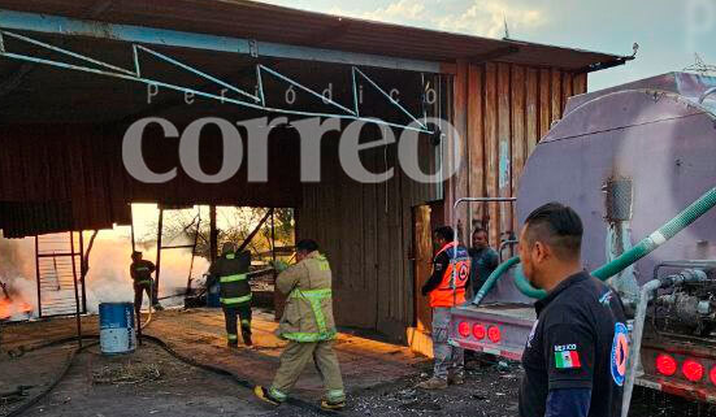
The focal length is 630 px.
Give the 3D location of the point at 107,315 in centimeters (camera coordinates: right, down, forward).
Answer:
(-415, 171, 1016)

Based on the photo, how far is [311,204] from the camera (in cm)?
1276

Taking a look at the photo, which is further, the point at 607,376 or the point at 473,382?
the point at 473,382

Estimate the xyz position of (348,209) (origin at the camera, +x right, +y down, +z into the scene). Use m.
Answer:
(-0.23, -0.03, 11.82)

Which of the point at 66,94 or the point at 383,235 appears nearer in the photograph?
the point at 66,94

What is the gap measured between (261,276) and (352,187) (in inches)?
335

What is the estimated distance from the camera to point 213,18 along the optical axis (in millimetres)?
6146

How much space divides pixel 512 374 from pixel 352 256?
4.15 m

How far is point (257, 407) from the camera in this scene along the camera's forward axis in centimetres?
728

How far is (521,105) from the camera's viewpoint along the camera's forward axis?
9887 millimetres

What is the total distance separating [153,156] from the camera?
1145cm

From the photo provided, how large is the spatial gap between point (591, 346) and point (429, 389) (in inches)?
218

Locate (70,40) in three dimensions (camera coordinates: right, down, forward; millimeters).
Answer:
(-3160, -1840, 6393)

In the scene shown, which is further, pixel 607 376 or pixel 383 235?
pixel 383 235

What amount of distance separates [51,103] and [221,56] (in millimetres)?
3302

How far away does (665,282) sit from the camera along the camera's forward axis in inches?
176

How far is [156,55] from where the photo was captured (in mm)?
6437

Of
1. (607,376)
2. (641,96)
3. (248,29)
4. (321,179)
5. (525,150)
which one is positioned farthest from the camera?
(321,179)

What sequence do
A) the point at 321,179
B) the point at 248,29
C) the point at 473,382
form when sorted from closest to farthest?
the point at 248,29, the point at 473,382, the point at 321,179

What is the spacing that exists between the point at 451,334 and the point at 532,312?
0.78 meters

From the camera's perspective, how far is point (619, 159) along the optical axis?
5.61 meters

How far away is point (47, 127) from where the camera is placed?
10.4 meters

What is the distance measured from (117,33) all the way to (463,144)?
16.5 ft
